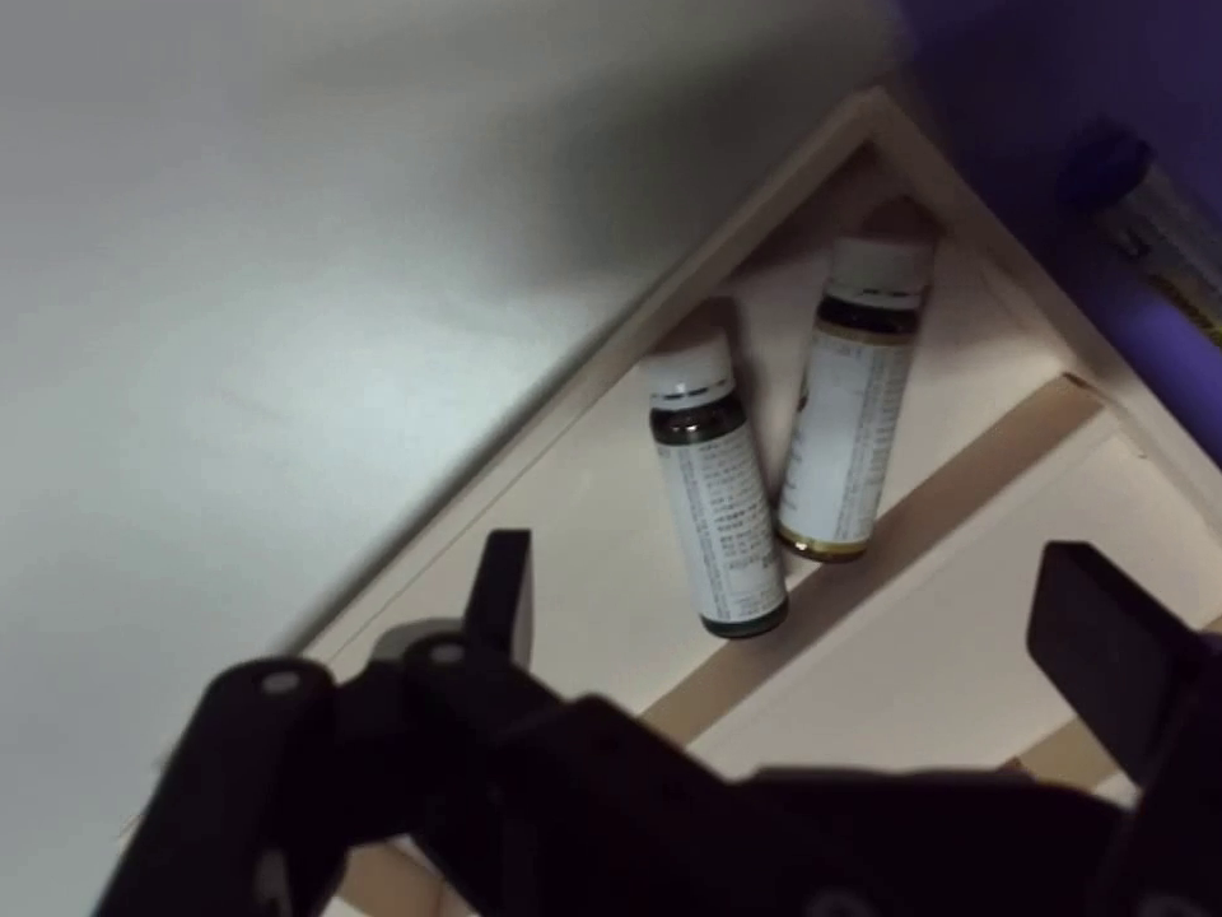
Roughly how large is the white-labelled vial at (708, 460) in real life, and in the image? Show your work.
Actual span ≈ 7.3 cm
Opposite edges: (681, 352), (752, 635)
Span in the image = √((752 − 681)² + (635 − 352)²) = 292 px
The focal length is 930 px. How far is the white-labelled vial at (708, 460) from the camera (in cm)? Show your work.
Depth = focal length × actual span ÷ span in the image = 930 × 7.3 ÷ 292 = 23.2 cm
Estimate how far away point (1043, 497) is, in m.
0.238
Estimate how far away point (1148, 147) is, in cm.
19.9
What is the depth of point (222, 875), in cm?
8.0
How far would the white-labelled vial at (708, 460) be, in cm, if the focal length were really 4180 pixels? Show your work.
Depth = focal length × actual span ÷ span in the image = 4180 × 7.3 ÷ 292 = 104.5 cm
